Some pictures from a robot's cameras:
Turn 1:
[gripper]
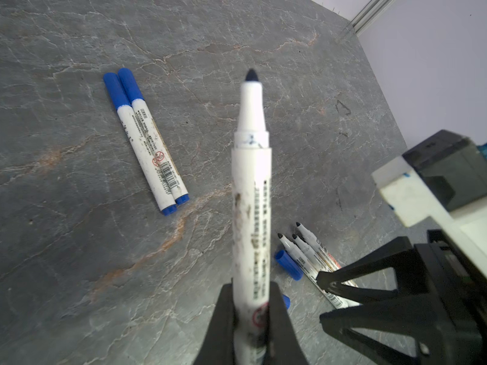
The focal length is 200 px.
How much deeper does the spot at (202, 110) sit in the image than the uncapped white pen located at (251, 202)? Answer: Something like 7.2 in.
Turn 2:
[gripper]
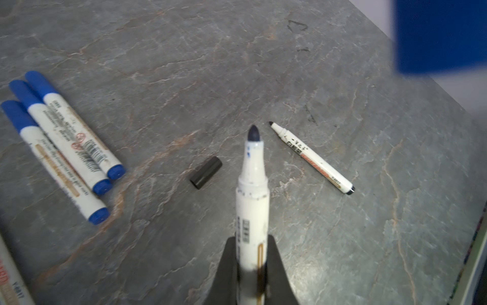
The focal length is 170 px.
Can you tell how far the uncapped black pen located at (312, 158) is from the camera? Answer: 8.1 in from the camera.
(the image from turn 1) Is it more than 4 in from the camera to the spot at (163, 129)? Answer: Yes.
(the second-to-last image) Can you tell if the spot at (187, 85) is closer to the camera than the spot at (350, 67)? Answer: Yes.
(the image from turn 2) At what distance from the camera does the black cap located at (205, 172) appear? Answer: The depth is 6.7 in.
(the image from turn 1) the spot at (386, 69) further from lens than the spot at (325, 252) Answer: Yes.
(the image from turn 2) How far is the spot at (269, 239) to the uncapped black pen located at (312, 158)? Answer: 5.8 in or so.
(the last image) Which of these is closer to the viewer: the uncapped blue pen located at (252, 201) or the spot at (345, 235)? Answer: It looks like the uncapped blue pen located at (252, 201) is nearer.
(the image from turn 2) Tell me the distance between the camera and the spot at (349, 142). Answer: I'd estimate 9.6 in.
